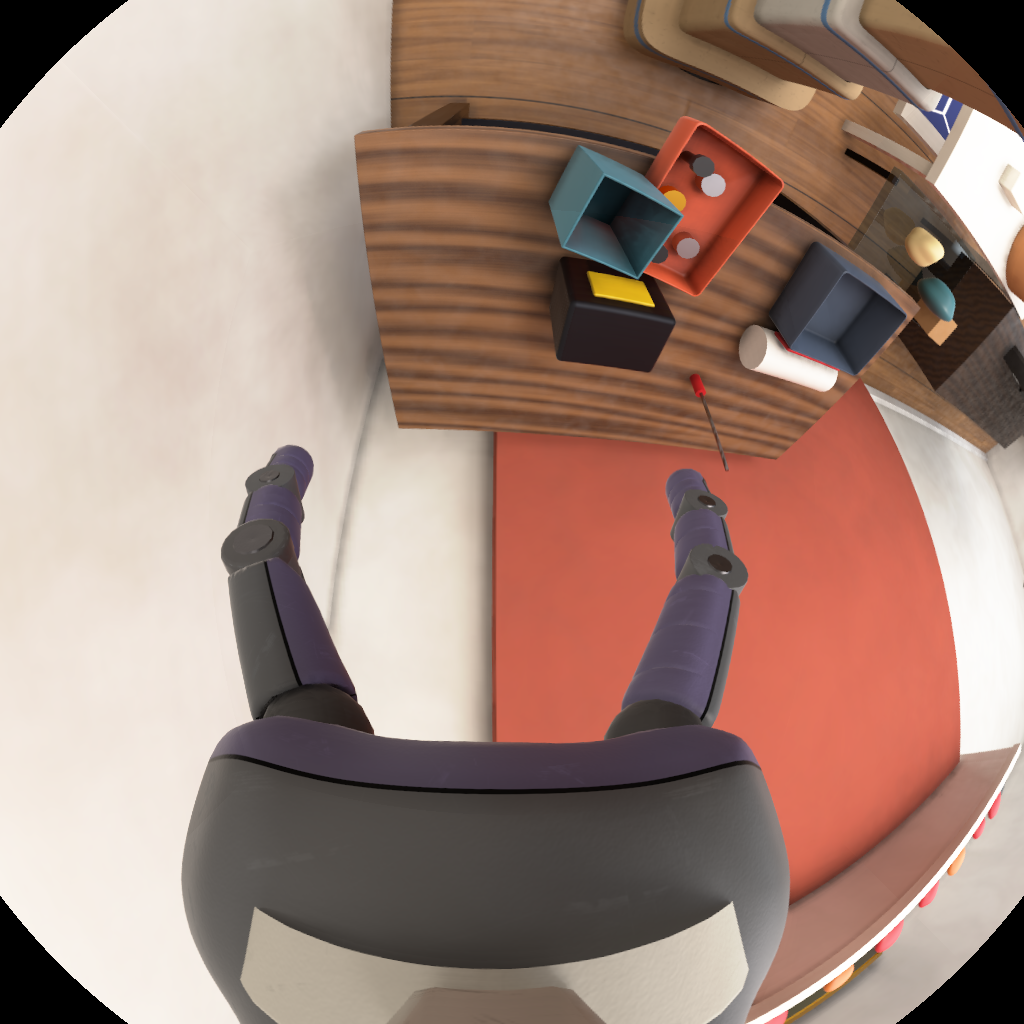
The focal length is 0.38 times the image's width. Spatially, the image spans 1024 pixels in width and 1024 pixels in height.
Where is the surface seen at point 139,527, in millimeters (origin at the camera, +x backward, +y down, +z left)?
(-241, 15, 349)

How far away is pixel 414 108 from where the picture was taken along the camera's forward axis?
25.06 inches

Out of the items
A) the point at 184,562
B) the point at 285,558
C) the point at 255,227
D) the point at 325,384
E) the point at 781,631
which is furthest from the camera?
the point at 781,631

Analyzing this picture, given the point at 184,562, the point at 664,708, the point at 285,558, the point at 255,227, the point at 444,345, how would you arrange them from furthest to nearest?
the point at 444,345, the point at 255,227, the point at 184,562, the point at 285,558, the point at 664,708

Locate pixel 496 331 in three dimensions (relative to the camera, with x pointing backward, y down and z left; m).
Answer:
(-0.578, -0.292, 0.025)

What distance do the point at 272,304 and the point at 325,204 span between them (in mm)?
283

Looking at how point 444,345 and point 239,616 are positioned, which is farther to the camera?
point 444,345

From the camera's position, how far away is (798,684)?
0.70 meters

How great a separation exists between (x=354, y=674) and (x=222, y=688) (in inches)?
15.93

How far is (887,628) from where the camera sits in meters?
0.78

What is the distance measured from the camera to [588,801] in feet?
0.10

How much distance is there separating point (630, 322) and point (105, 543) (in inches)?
23.33

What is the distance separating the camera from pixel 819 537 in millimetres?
887

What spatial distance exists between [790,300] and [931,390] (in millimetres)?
2649

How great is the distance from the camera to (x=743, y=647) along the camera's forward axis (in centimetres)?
73.0

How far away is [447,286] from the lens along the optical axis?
0.49 metres

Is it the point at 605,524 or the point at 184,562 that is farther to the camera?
the point at 605,524

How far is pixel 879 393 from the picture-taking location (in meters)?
1.52

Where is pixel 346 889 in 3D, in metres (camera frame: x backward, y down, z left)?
(-0.020, 0.034, 0.015)

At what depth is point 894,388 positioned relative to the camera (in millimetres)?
1483

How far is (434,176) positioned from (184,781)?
2.481 ft

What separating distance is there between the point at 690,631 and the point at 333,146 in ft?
2.96

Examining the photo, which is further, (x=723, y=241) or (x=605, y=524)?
(x=605, y=524)
